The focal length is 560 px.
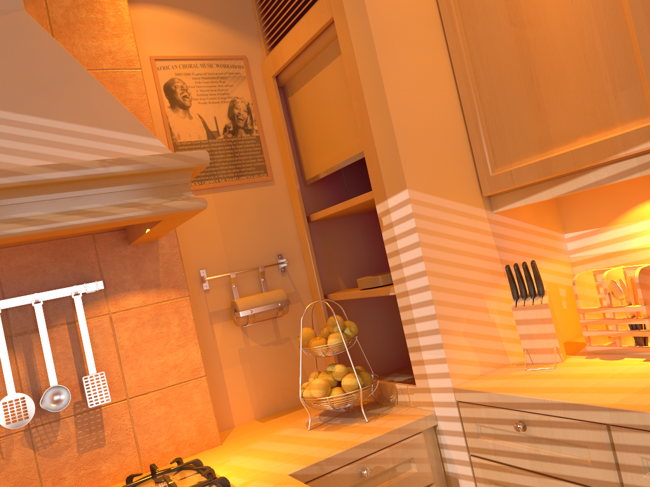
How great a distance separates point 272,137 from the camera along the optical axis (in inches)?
85.3

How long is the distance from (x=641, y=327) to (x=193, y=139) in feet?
4.99

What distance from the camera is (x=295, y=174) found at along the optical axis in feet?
6.96

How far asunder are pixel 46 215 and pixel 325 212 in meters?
1.06

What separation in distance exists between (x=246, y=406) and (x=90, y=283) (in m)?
0.71

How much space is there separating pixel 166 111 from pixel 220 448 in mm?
1144

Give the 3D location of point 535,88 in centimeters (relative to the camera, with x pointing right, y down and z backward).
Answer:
(55, -41, -148)

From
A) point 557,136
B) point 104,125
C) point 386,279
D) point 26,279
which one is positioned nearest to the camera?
point 104,125

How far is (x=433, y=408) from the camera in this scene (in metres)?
1.63

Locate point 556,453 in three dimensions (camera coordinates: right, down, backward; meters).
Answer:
(0.53, 0.48, -1.28)

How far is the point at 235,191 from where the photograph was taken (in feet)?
6.77

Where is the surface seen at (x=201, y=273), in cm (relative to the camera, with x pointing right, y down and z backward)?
(-43, 10, -196)

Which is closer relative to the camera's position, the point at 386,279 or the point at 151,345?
the point at 151,345

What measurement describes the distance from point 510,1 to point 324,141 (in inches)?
30.1

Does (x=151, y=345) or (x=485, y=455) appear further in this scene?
(x=151, y=345)

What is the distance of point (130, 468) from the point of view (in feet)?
5.34

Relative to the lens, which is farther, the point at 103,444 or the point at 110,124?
the point at 103,444

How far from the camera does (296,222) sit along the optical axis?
216 centimetres

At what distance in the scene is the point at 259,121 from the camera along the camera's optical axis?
84.3 inches

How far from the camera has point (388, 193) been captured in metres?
1.63

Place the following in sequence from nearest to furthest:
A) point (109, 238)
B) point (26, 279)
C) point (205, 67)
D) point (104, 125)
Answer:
point (104, 125) → point (26, 279) → point (109, 238) → point (205, 67)

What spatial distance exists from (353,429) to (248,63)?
140cm

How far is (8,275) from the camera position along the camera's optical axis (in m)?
1.55
